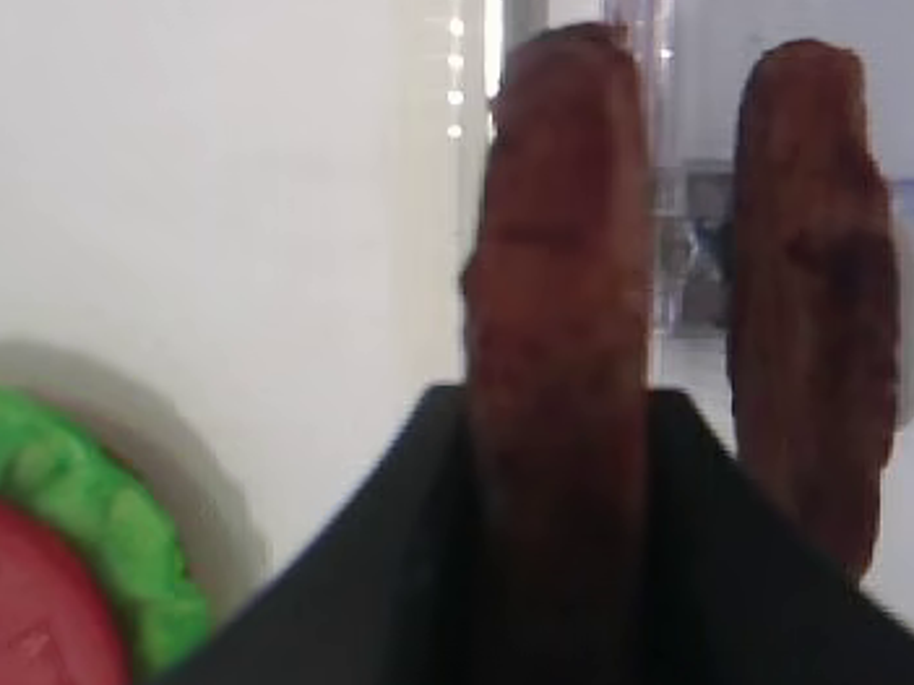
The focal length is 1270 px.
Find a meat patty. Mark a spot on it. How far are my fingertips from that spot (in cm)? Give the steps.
Where the fingertips would meet: at (552, 470), depth ≈ 12.2 cm
Meat patty: at (563, 248), depth ≈ 9.4 cm
Ahead = object depth − fingertip depth = 9.4 − 12.2 = -2.8 cm
Right of the fingertips ≈ 0.1 cm
Down from the fingertips ≈ -2.2 cm
Total distance = √(ahead² + right² + down²) = √((-2.8)² + 0.1² + (-2.2)²) = 3.6 cm
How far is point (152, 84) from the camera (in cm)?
26.5
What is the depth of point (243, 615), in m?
0.079
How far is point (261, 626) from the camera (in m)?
0.077
